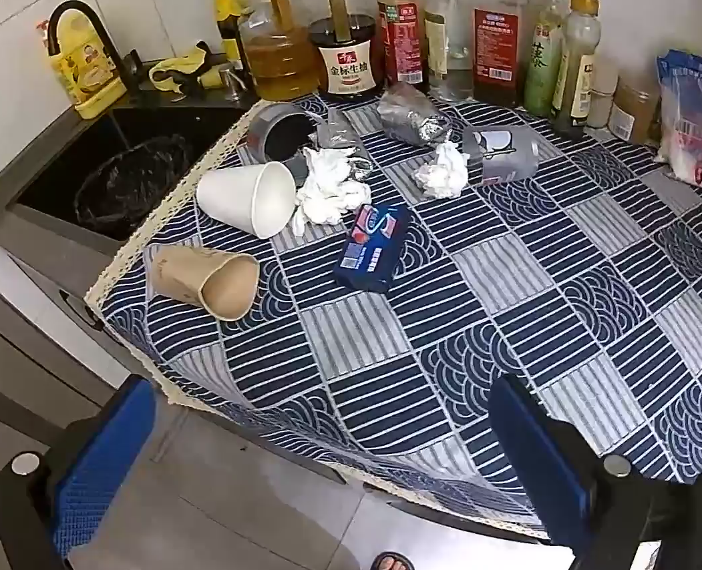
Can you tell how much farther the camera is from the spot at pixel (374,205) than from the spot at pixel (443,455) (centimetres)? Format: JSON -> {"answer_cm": 15.0}
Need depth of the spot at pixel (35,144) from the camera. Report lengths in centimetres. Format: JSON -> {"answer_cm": 65.3}
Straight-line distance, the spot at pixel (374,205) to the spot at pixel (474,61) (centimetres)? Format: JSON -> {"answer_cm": 26.7}
